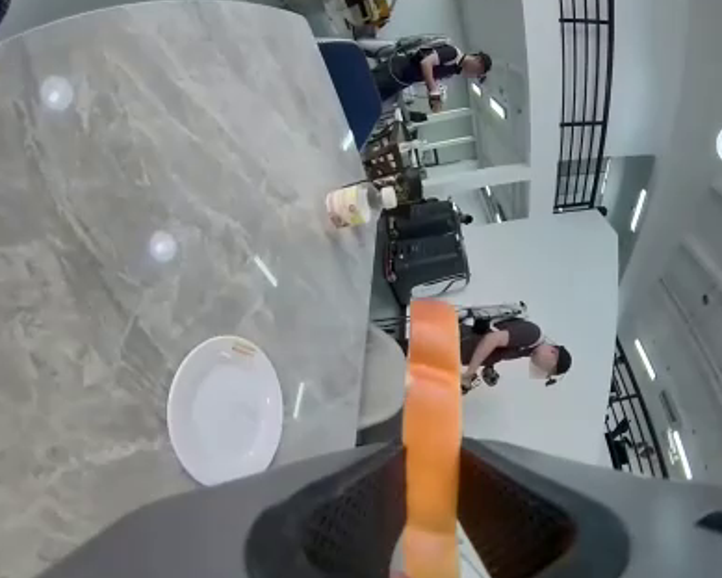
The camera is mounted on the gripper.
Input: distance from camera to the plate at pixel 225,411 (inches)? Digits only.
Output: 10.7
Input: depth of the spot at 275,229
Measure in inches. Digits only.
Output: 16.7
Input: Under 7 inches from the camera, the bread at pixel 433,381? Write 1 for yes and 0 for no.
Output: 1
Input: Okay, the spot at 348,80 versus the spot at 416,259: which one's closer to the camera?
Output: spot at 348,80
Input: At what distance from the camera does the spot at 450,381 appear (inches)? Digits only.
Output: 4.0
